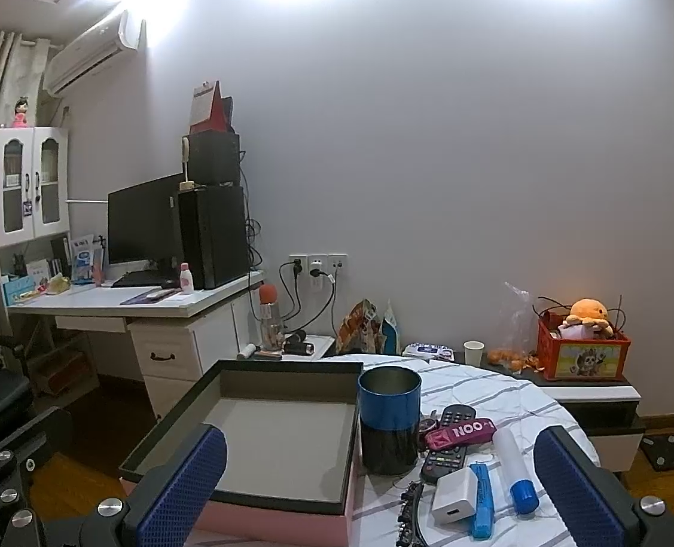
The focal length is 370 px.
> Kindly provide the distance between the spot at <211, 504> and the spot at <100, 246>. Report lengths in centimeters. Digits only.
203
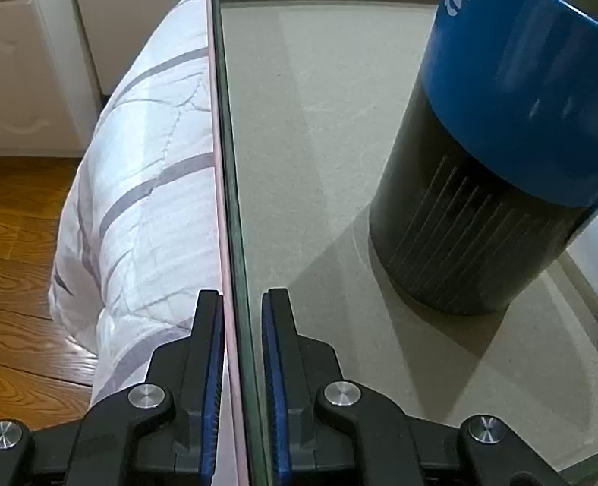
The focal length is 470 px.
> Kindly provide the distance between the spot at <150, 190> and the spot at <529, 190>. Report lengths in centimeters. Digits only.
13
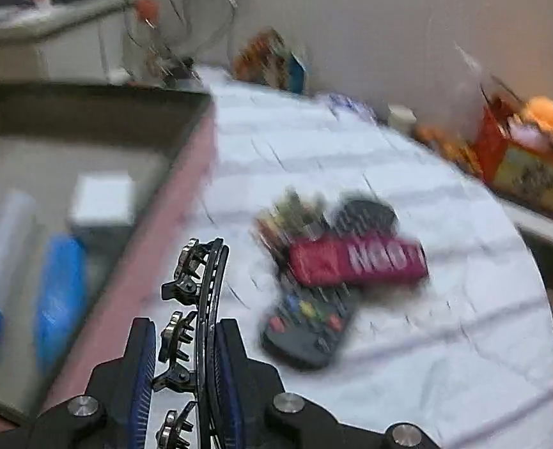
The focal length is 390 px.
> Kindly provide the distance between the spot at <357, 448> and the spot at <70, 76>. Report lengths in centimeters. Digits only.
110
